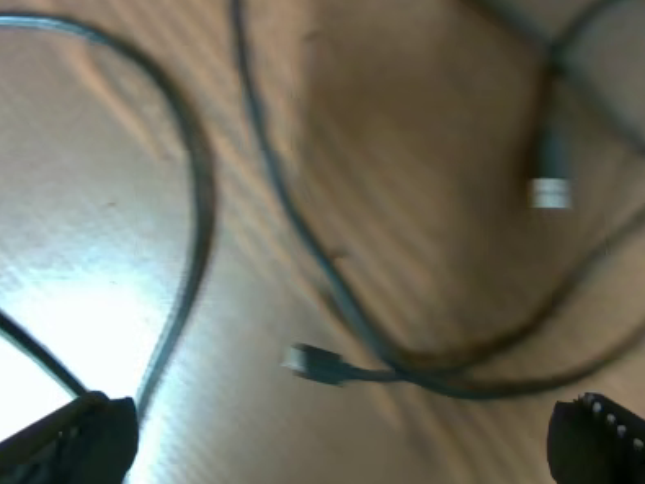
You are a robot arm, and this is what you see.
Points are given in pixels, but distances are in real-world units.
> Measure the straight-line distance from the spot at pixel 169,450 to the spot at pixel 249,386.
4.2 centimetres.
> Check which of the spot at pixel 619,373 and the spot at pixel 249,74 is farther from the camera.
The spot at pixel 619,373.
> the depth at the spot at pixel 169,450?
22.4 centimetres.
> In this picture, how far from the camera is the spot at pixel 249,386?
22.6 centimetres.
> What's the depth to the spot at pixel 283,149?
21.6 centimetres.
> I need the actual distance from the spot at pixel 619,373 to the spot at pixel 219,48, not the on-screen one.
23.6 centimetres.
